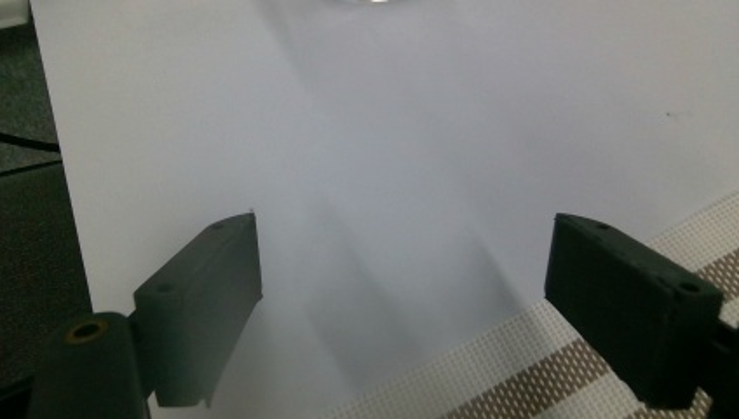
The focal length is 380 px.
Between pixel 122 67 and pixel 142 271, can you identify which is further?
pixel 122 67

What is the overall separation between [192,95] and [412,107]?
9.0 centimetres

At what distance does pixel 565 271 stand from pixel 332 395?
74 millimetres

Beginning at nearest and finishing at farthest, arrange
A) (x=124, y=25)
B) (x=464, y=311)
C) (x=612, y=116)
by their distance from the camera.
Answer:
1. (x=464, y=311)
2. (x=612, y=116)
3. (x=124, y=25)

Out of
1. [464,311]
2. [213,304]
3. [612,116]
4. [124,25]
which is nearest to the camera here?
[213,304]

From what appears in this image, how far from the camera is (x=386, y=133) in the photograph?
14.5cm

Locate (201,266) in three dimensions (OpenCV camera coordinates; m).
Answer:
(-0.030, 0.010, 0.069)

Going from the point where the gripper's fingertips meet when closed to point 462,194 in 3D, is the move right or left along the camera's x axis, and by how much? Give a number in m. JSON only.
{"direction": "right", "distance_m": 0.025}

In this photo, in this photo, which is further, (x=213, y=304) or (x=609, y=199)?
(x=609, y=199)

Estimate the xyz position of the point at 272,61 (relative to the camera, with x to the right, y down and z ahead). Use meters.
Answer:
(-0.041, -0.062, 0.160)

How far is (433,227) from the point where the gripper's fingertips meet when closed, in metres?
0.02

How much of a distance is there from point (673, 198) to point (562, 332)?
0.07m

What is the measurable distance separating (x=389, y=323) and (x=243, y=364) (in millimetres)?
47

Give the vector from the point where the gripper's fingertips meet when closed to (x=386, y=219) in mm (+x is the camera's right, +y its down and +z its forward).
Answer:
(-3, -3, 20)

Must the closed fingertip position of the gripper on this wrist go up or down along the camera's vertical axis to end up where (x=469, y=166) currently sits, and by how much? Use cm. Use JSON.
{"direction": "up", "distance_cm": 2.2}

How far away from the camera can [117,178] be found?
0.14 meters

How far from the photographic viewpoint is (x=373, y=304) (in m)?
0.12

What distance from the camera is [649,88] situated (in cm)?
15.0

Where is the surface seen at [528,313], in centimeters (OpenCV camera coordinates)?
(5.1, 3.3, 11.9)

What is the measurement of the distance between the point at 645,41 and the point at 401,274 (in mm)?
145

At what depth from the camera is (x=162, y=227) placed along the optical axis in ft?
0.44

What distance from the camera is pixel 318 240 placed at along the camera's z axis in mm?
130

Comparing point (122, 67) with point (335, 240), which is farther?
point (122, 67)

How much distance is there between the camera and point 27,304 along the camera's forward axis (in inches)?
8.12

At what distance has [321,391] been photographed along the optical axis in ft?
0.37

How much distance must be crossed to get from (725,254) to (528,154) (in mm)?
70

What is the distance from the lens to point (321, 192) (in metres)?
0.14
